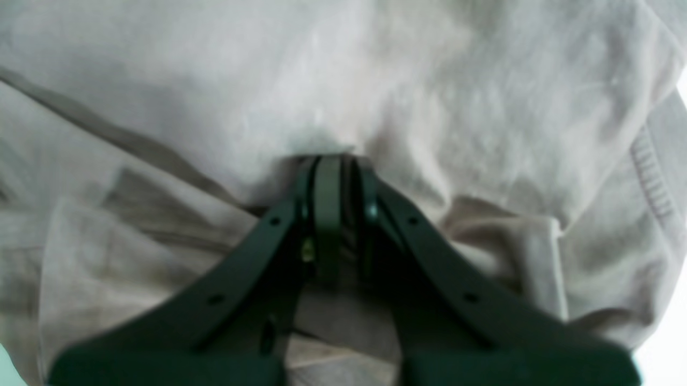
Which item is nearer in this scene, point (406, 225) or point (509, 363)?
point (509, 363)

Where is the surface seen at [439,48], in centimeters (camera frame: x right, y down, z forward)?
(3.7, -5.6, 11.2)

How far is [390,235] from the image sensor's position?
8.0 centimetres

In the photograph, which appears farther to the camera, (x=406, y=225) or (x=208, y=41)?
(x=208, y=41)

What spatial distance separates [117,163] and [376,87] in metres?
0.100

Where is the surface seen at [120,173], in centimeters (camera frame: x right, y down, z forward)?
(-8.2, -0.7, 10.7)

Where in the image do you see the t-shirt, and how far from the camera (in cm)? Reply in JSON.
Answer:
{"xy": [321, 70], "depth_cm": 11.1}

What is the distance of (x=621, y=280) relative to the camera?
0.122m

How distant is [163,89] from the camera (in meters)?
0.109

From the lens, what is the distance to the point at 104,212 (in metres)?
0.111

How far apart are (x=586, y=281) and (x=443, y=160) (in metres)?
0.081

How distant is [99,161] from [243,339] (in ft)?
0.310

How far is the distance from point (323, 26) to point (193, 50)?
0.049 m

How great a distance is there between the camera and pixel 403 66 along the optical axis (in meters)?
0.114

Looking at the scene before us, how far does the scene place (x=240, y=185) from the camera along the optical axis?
0.355 feet

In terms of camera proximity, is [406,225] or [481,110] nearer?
[406,225]

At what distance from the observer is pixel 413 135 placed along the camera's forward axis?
4.47 inches

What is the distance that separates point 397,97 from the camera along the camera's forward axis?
0.114 metres
